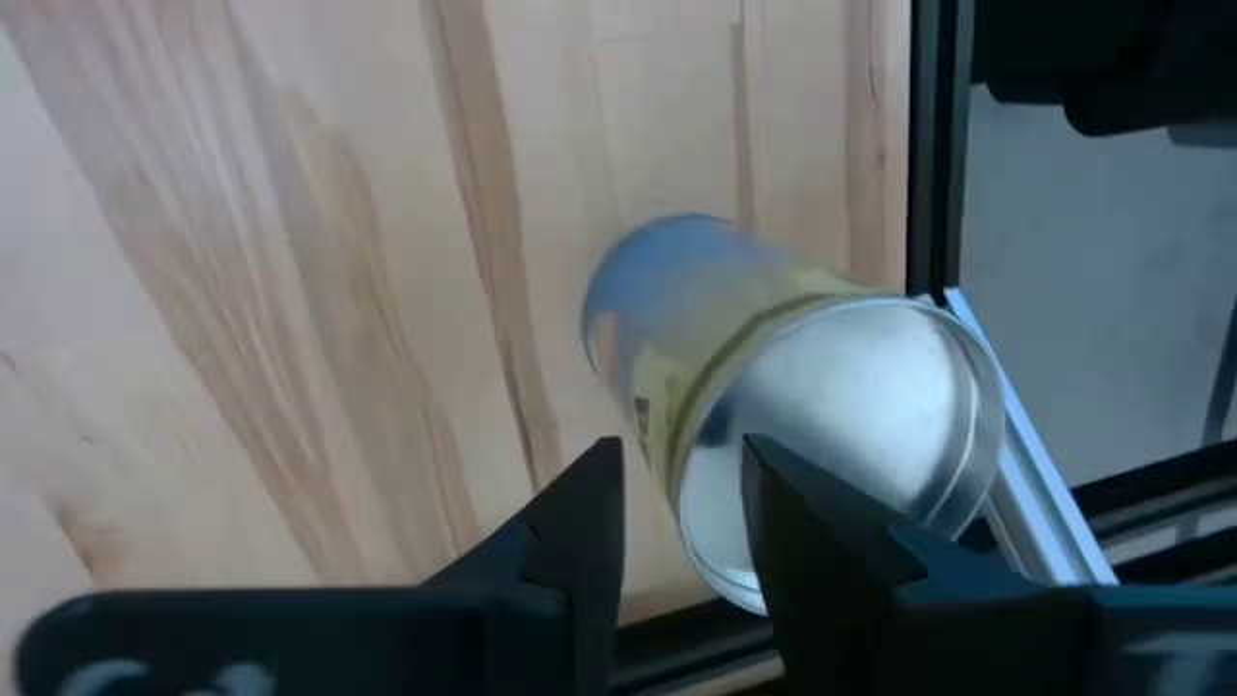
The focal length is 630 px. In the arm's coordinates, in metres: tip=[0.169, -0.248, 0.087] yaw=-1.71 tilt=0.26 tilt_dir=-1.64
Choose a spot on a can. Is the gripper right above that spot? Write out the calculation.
Can: at (741, 345)
Going straight down, the gripper lands at: (672, 450)
Gap right in the image ≈ 0.012 m
Gap up in the image ≈ 0.019 m
Image right, in the arm's axes = (cos(yaw), sin(yaw)) = (cos(-1.71), sin(-1.71)) = (-0.139, -0.990)
Image up, in the arm's axes = (-sin(yaw), cos(yaw)) = (0.990, -0.139)
Move = gap right * image right + gap up * image up = 0.012 * (-0.139, -0.990) + 0.019 * (0.990, -0.139) = (0.017, -0.015) m
Target = tip + move = (0.169, -0.248) + (0.017, -0.015) = (0.186, -0.263) m
Length of the move = sqrt(0.017^2 + (-0.015)^2) = 0.023 m
Lined up (within 0.02 m)? 0.023 >= 0.02, so no
